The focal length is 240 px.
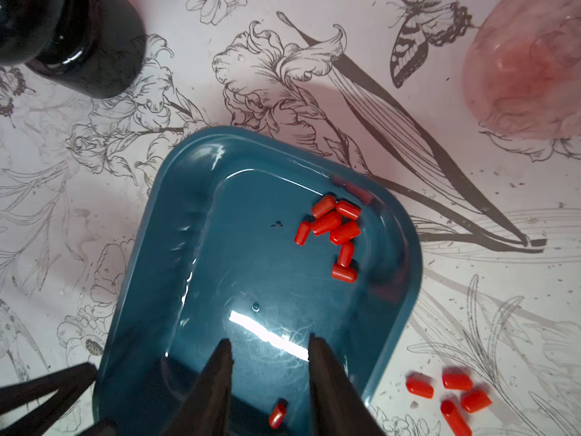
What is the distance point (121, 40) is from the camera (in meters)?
0.192

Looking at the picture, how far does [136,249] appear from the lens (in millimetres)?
155

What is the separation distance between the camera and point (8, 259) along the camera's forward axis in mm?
256

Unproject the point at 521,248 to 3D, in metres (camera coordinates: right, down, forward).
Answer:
(0.160, 0.020, 0.185)

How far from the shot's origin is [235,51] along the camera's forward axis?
202mm

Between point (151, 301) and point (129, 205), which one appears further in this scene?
point (129, 205)

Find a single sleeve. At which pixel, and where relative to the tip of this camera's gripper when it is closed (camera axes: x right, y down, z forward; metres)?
(277, 414), offset (-0.005, 0.109, 0.119)

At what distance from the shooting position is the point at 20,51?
0.463ft

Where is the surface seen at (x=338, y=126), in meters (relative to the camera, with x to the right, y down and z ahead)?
(0.037, -0.067, 0.195)

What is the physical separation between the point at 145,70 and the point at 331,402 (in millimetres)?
269

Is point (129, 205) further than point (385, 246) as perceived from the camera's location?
Yes

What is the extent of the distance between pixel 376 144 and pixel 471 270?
0.361ft

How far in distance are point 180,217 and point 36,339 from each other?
25.4 cm

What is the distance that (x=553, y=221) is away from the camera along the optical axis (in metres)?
0.181

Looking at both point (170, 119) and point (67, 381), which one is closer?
point (67, 381)

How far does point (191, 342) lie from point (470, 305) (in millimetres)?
232

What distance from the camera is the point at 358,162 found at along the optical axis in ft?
0.640

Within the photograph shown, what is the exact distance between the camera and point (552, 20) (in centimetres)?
17.2
